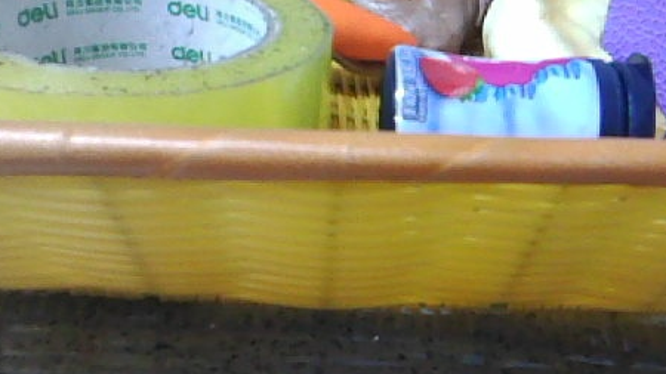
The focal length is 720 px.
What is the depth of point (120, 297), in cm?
20.3
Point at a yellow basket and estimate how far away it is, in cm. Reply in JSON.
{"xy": [348, 215], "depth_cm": 15.1}
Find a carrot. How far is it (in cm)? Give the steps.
Position in the image: (364, 37)
Opposite edges: (341, 55), (364, 9)
Size in pixels = sqrt((364 - 341)**2 + (55 - 9)**2) = 51 px
Actual size ~ 2.0 cm
Distance = focal length * actual size / size in pixels = 720 * 2.0 / 51 = 28.2 cm
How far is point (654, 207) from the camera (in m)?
0.147
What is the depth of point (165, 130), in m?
0.136
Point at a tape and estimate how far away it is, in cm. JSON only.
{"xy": [88, 39], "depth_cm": 23.7}
